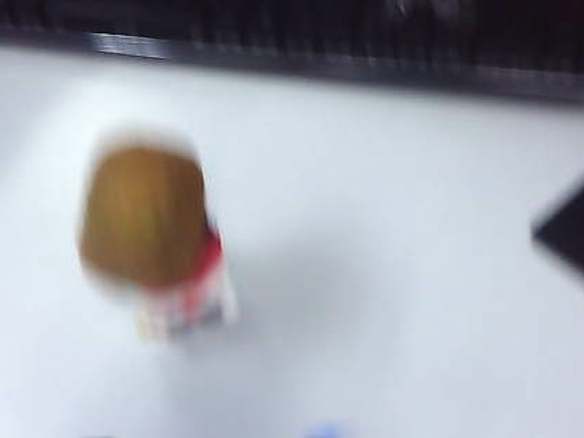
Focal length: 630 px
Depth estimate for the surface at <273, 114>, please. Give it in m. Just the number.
0.399

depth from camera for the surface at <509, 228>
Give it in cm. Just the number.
35.1

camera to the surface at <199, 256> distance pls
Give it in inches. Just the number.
10.4

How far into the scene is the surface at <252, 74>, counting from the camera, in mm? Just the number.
419

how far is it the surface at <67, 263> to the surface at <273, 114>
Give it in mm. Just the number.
154

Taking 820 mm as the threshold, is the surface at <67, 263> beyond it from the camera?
no

